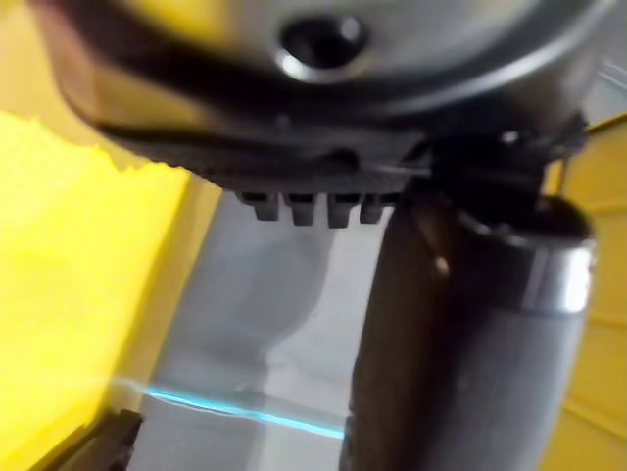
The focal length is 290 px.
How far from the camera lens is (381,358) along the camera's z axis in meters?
0.06

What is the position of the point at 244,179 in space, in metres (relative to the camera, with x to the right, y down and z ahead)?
(-0.019, -0.017, 0.068)

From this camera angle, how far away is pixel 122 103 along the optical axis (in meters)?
0.05

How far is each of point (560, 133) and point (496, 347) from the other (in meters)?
0.04

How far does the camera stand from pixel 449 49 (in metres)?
0.04

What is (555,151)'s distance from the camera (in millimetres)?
49

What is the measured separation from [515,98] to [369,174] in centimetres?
2.7

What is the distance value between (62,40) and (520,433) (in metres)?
0.10

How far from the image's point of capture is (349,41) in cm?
4.3

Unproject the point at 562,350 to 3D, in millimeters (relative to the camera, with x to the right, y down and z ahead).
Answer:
(36, 15, 45)

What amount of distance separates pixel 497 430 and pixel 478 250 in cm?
3.1

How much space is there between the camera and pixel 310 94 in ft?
0.15

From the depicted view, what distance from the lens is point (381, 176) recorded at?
61 mm

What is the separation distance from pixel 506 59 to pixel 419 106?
1.4cm

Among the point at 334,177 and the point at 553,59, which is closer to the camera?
the point at 553,59

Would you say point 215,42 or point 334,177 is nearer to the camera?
point 215,42

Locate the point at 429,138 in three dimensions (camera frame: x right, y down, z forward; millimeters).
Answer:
(18, -19, 50)

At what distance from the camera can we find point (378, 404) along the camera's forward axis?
2.44 inches

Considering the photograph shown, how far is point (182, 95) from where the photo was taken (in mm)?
46

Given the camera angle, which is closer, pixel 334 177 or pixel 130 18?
pixel 130 18

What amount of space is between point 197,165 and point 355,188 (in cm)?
3.5
